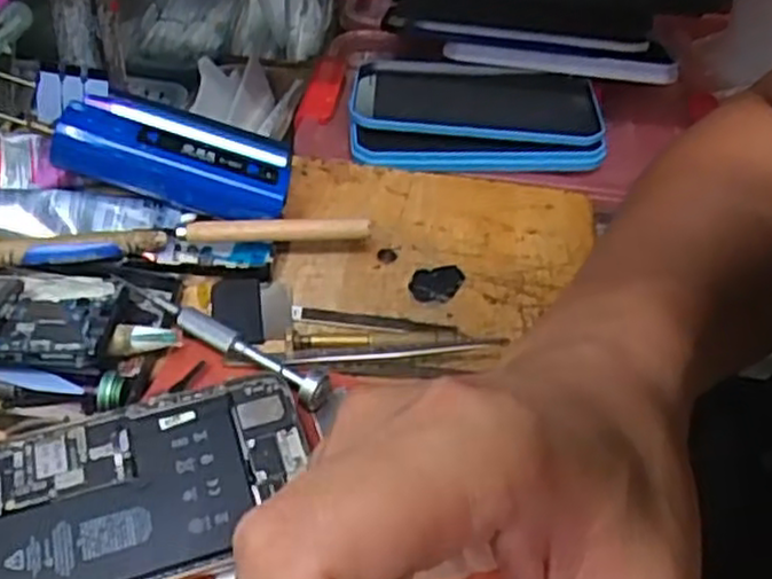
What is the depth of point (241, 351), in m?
0.38
